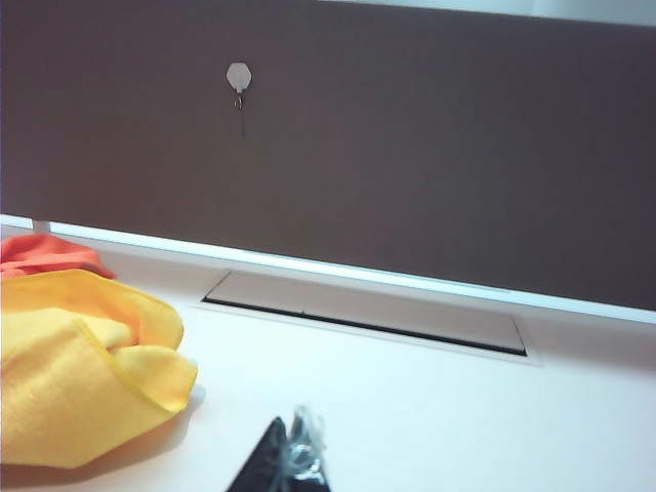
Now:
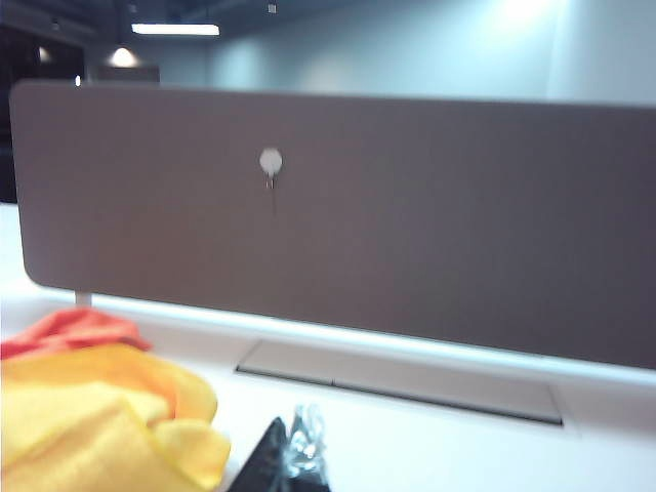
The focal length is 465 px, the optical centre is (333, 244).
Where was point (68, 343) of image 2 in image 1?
[24, 269]
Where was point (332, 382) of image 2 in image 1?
[301, 313]
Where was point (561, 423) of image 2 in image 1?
[524, 354]
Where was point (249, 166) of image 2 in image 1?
[217, 82]
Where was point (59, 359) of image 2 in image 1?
[13, 283]
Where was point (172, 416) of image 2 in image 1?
[135, 342]
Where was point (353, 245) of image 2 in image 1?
[326, 176]
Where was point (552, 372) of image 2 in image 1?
[518, 306]
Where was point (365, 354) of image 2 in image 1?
[336, 286]
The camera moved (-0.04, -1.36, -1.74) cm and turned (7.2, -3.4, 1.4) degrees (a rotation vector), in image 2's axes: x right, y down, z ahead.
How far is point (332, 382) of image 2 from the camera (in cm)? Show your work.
Match in image 1: (301, 313)
Lens distortion: small
Without the rotation = (301, 313) rotated by (-7.2, 3.4, -1.4) degrees = (331, 374)
Shift in y = 374 − 382 = -8 px, too small to triangulate
Depth by eye ≈ 54.7 cm
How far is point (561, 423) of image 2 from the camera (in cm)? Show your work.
Match in image 1: (524, 354)
Lens distortion: small
Without the rotation = (524, 354) rotated by (-7.2, 3.4, -1.4) degrees = (569, 417)
Shift in x = 569 − 561 = 8 px, too small to triangulate
Depth by eye ≈ 49.3 cm
